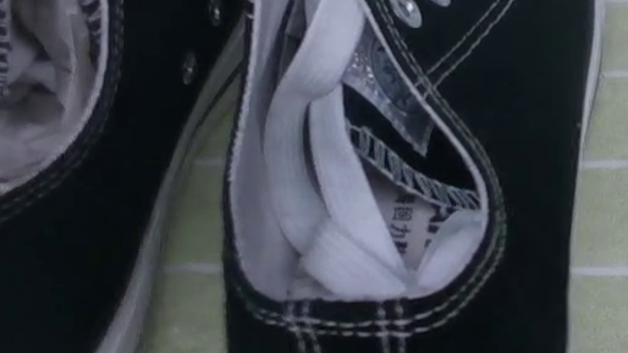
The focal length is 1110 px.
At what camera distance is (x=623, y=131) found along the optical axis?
313 mm

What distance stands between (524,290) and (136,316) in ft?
0.323

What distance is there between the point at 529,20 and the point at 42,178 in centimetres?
12.8

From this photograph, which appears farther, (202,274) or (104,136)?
(202,274)

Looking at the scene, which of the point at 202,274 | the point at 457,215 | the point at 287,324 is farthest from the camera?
the point at 202,274

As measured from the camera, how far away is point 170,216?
307 millimetres

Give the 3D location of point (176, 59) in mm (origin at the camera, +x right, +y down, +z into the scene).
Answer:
(-33, -29, 281)

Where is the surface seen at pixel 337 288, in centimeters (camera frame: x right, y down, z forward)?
(0.5, 2.3, 23.3)

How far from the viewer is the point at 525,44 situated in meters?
0.276

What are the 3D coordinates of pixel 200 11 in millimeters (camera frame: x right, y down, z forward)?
(-28, -43, 296)

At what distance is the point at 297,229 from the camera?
25.1 cm

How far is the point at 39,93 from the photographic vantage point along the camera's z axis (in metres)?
0.276

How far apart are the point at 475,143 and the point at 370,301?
70 mm

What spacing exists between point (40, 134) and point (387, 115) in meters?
0.086

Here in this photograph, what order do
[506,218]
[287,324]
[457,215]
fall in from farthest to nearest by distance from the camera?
1. [457,215]
2. [506,218]
3. [287,324]

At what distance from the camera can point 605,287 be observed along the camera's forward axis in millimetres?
272

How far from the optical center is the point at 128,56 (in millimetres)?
254

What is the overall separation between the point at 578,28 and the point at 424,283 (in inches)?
4.33

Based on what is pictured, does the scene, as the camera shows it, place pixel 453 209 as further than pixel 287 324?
Yes

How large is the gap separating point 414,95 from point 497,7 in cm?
5.3

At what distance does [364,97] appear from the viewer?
0.822 feet

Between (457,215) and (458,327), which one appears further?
(457,215)

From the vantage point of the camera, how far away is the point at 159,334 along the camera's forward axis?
0.922ft
